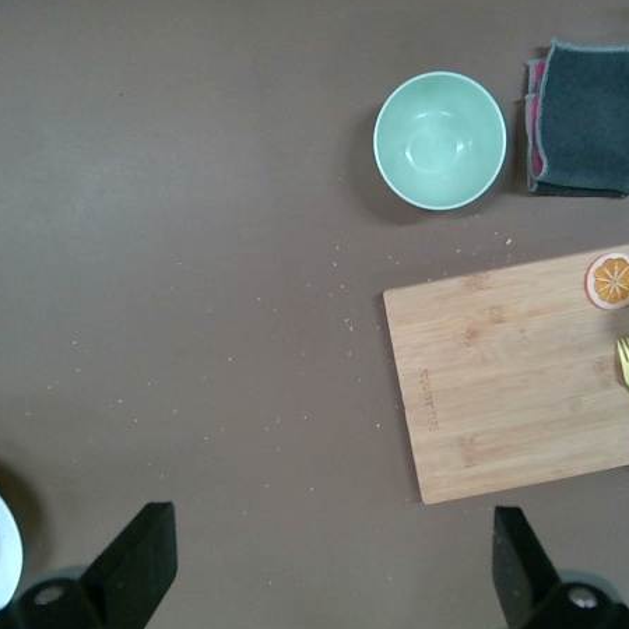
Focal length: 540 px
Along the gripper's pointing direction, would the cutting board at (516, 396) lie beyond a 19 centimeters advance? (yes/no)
Yes.

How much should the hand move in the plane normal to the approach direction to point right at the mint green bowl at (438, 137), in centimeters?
You'd move 7.5 centimeters right and 19.4 centimeters up.

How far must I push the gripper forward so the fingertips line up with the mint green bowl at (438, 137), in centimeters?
It's 37.9 centimeters.

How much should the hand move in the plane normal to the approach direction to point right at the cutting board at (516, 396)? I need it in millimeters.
Move 162 millimeters right and 64 millimeters down.

